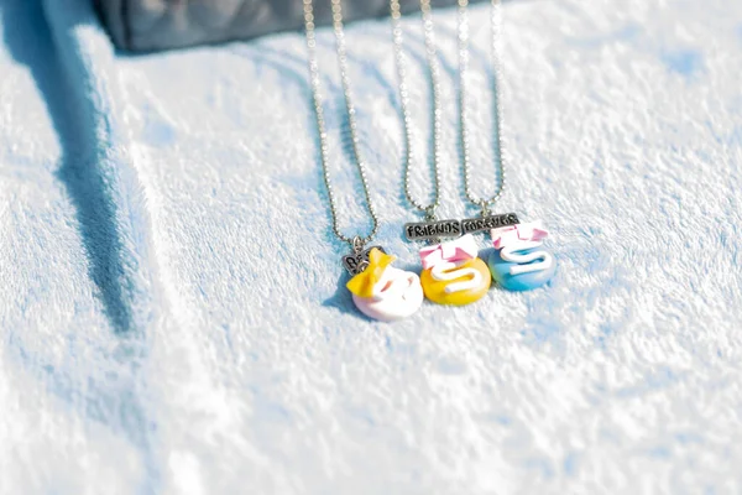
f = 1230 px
Measure the metal tag at pixel <489, 223> for me, longest side. Tell me briefly.
Estimated 1.5 cm.

Distance of the blue pendant at pixel <522, 267> from the lens? Tell me briefly.
About 31.7 cm.

Check the length of the yellow pendant at pixel <456, 281>. Tell me briefly.
close to 1.8 cm

The pink bow detail at pixel <449, 251> — real length? Tell me briefly.
1.5 cm end to end.

Checking: how far is the pink bow detail at pixel <449, 251> from my camera right now? Tell me briefly.
I'd say 32.2 cm.

